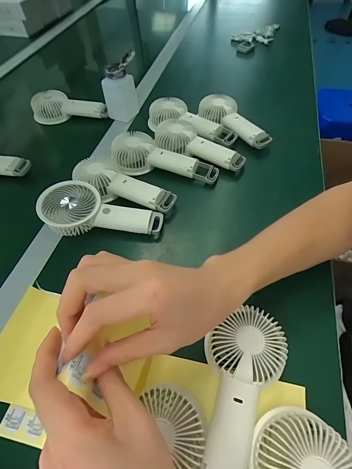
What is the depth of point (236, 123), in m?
0.52
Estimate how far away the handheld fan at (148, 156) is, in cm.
49.2
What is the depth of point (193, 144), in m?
0.48
